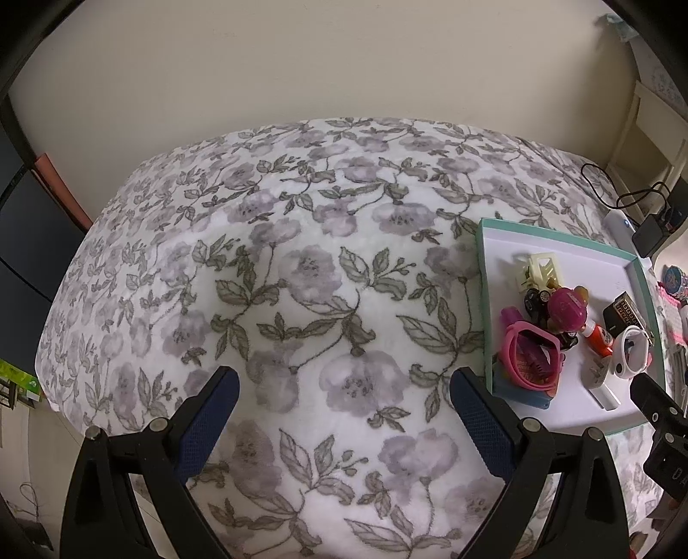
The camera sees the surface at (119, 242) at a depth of 15 inches.
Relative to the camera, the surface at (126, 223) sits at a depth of 16 inches.
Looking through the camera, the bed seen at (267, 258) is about 12 inches away.
